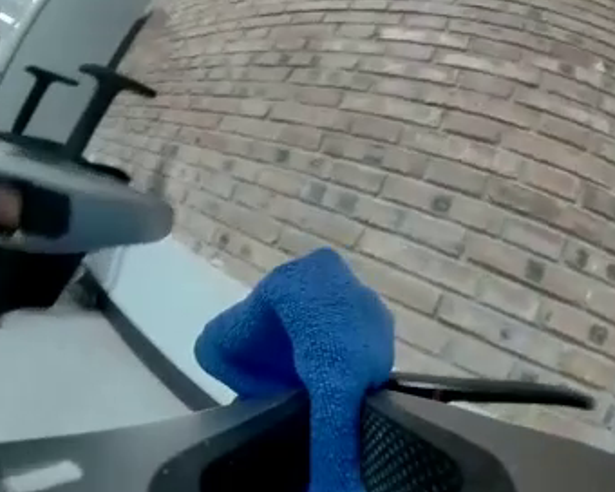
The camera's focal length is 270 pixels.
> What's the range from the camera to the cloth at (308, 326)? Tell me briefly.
It's about 10.0 cm away.
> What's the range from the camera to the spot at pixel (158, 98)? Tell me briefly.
It's about 93.5 cm away.
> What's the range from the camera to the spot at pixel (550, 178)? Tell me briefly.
It's about 37.3 cm away.
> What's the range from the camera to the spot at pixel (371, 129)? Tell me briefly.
It's about 53.9 cm away.
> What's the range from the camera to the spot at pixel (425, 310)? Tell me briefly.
It's about 44.1 cm away.
